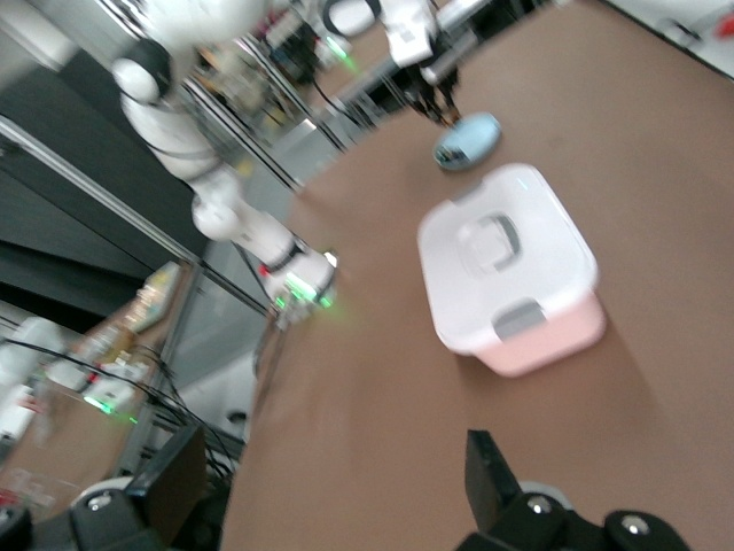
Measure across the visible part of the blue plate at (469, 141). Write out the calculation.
Real size ≈ 19.5 cm
Opposite edges: (442, 169), (494, 117)
Size in pixels = √((494 - 442)² + (169 - 117)²) = 74 px
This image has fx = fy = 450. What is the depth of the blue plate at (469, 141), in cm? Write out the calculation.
Distance from the camera = focal length × real size / size in pixels = 450 × 19.5 / 74 = 118.6 cm
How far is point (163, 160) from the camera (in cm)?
93.7
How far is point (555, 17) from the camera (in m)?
1.345
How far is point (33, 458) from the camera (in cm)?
157.9
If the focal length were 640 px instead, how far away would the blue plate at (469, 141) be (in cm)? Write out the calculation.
Distance from the camera = focal length × real size / size in pixels = 640 × 19.5 / 74 = 168.6 cm
